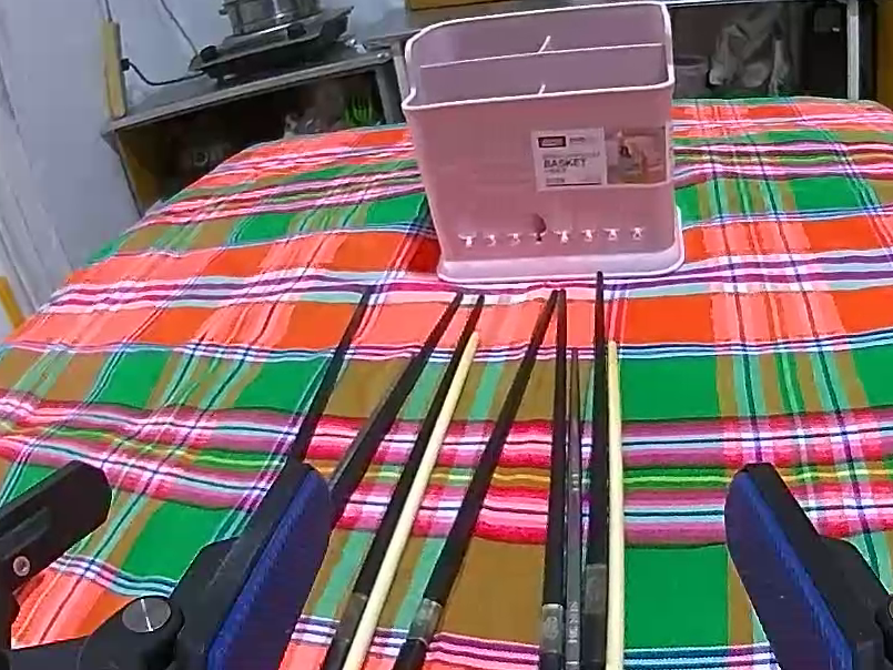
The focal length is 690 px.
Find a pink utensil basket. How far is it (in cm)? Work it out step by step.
Location: (536, 119)
Edge pixels: (416, 153), (669, 136)
Span in the image = √((669 − 416)² + (153 − 136)²) = 254 px
Real span ≈ 13.9 cm
Distance = focal length × real span ÷ span in the image = 690 × 13.9 ÷ 254 = 37.8 cm
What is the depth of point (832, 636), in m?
0.070
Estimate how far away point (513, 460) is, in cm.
27.4
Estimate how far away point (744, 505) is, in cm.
10.3
